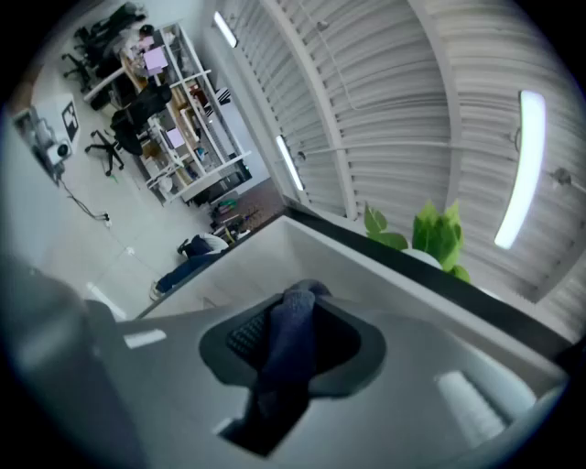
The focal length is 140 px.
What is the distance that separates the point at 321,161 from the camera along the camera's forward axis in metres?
2.491

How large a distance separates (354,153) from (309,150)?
3.508 feet

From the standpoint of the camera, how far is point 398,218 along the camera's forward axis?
1.794 metres

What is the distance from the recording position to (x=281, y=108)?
7.611 ft

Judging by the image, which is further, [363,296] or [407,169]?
[407,169]

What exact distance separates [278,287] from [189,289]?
0.166 meters

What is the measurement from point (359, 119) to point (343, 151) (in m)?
0.586

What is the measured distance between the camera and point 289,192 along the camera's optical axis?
3904 mm

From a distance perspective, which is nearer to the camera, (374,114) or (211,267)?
(211,267)

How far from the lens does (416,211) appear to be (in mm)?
1491

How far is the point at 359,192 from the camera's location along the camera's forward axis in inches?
87.77

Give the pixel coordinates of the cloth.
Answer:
[286,349]

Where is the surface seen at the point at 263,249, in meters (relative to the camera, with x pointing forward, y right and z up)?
(0.229, -0.053, -0.037)

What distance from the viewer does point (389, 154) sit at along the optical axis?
1394 mm

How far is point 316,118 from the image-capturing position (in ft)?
6.264

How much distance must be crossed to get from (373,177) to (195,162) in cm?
308.7

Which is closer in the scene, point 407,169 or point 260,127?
point 407,169

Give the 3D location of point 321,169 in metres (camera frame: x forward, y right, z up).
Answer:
(2.650, 0.551, 1.182)
